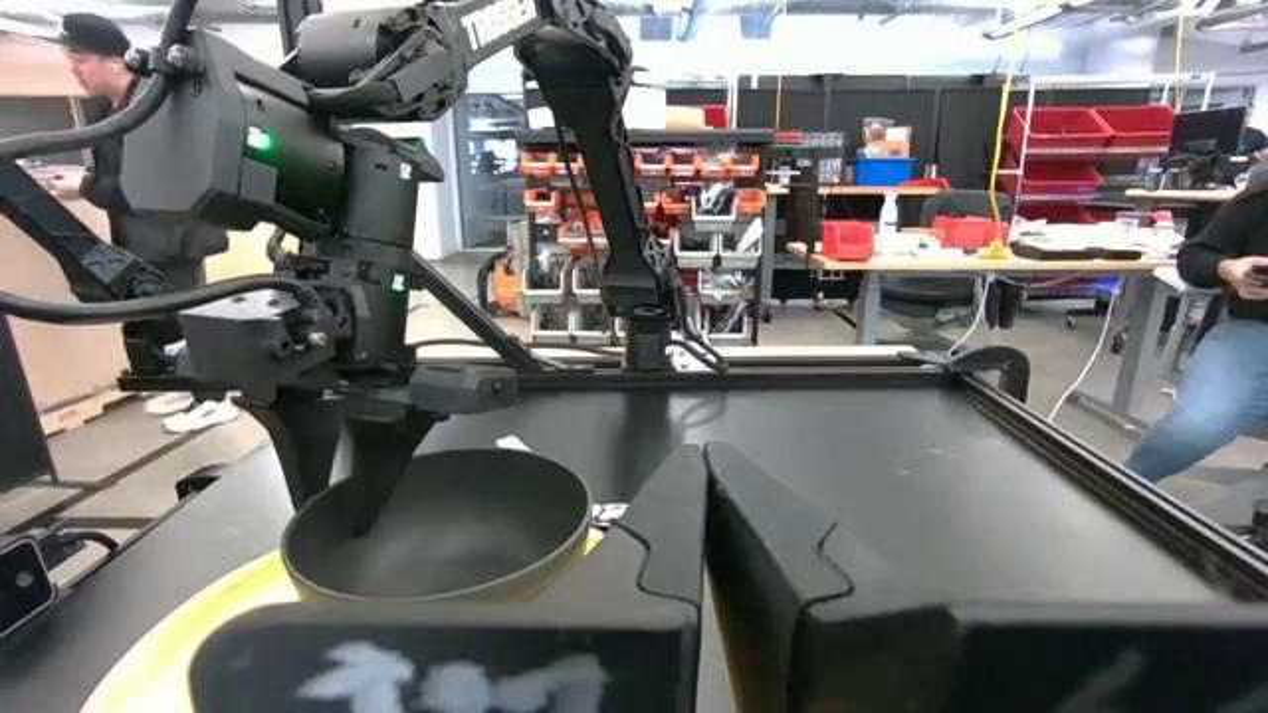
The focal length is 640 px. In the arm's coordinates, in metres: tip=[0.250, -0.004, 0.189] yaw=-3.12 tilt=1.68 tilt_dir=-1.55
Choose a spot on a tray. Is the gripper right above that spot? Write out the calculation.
Tray: pixel (167, 628)
Spot straight below the gripper: below the image
Error right in the image ~ -0.245 m
Error up in the image ~ 0.172 m
Image right, in the arm's axes = (cos(yaw), sin(yaw)) = (cos(-3.12), sin(-3.12)) = (-1.000, -0.022)
Image up, in the arm's axes = (-sin(yaw), cos(yaw)) = (0.022, -1.000)
Move = error right * image right + error up * image up = -0.245 * (-1.000, -0.022) + 0.172 * (0.022, -1.000) = (0.249, -0.167) m
Goal = tip + move = (0.250, -0.004) + (0.249, -0.167) = (0.499, -0.171) m
Length of the move = sqrt(0.249**2 + (-0.167)**2) = 0.300 m
Lined up (within 0.02 m)? 0.300 >= 0.02, so no
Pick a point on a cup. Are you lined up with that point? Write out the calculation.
Cup: pixel (440, 519)
Spot straight below the gripper: below the image
Error right in the image ~ -0.127 m
Error up in the image ~ 0.246 m
Image right, in the arm's axes = (cos(yaw), sin(yaw)) = (cos(-3.12), sin(-3.12)) = (-1.000, -0.022)
Image up, in the arm's axes = (-sin(yaw), cos(yaw)) = (0.022, -1.000)
Move = error right * image right + error up * image up = -0.127 * (-1.000, -0.022) + 0.246 * (0.022, -1.000) = (0.132, -0.243) m
Goal = tip + move = (0.250, -0.004) + (0.132, -0.243) = (0.382, -0.247) m
Length of the move = sqrt(0.132**2 + (-0.243)**2) = 0.277 m
Lined up (within 0.02 m)? 0.277 >= 0.02, so no
